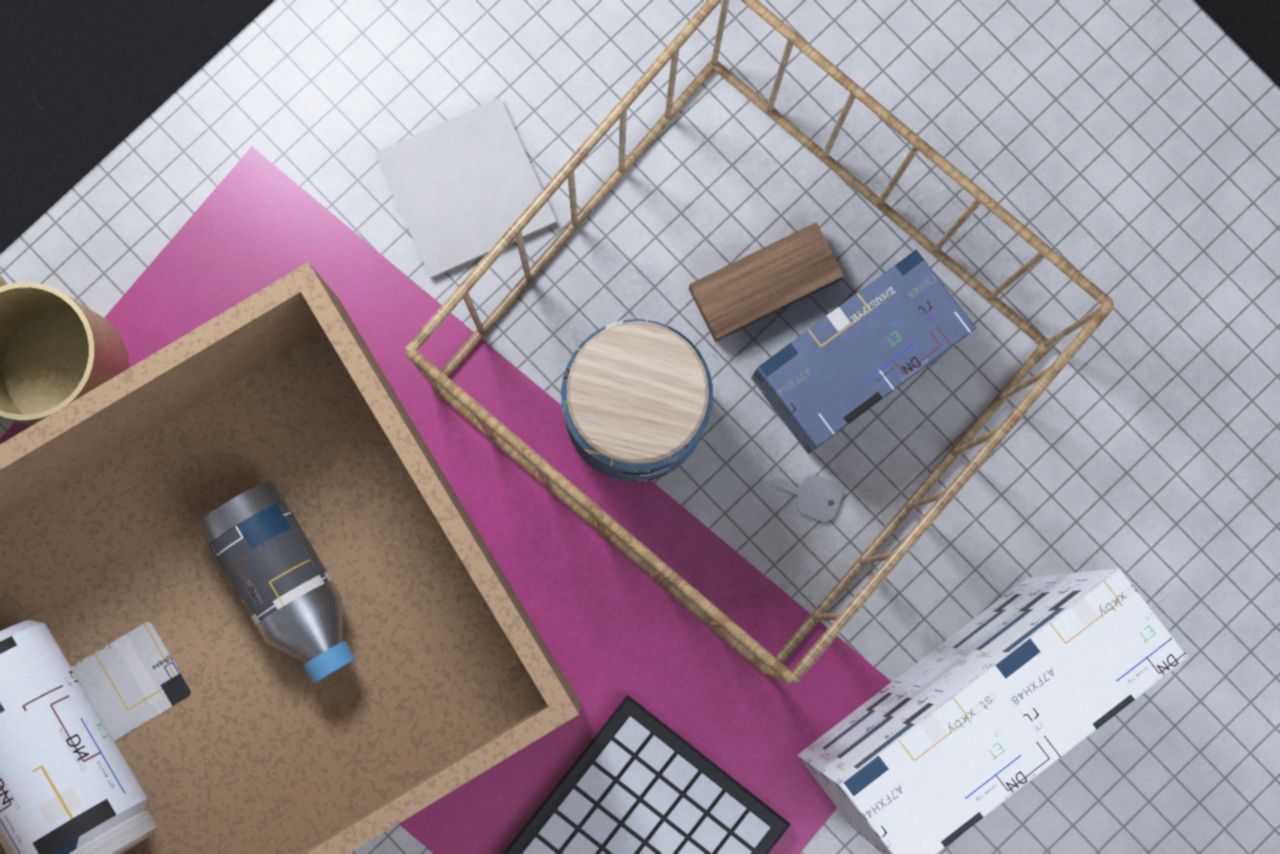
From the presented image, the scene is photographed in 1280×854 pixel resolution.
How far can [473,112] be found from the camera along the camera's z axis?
5.406 feet

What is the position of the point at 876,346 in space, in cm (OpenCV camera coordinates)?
(14.4, -4.9, 157.6)

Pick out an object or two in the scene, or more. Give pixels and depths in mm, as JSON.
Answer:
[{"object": "bottle", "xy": [279, 578], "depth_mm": 1576}, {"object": "block", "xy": [765, 281], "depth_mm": 1626}]

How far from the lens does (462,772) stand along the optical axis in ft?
4.779

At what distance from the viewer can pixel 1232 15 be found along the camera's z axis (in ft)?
7.483

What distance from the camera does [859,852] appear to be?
162.5cm

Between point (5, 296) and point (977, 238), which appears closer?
point (5, 296)

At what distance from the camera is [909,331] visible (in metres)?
1.577

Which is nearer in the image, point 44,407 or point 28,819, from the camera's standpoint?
point 28,819

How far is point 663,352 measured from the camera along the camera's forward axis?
149.4 centimetres

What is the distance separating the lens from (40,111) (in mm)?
2261

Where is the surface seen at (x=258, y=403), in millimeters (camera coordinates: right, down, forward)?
(-242, -15, 1638)

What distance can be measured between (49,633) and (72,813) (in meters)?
0.117

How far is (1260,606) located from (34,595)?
775 mm

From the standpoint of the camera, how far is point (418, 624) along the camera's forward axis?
162.9 centimetres

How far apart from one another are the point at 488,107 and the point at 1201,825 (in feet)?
2.100

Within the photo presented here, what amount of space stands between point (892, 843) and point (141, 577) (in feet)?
1.801
